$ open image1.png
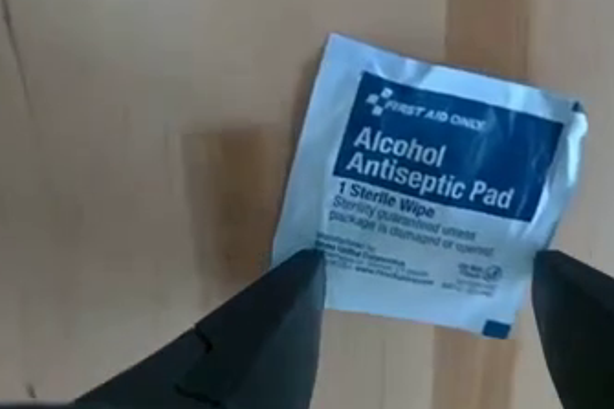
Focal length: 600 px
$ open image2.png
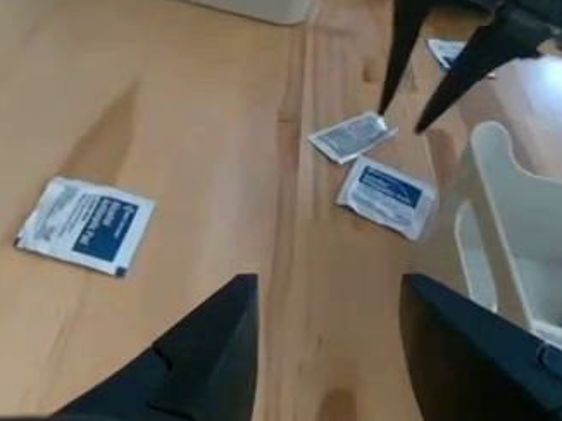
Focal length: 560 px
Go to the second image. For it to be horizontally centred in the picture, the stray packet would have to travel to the right.
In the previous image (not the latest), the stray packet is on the right.
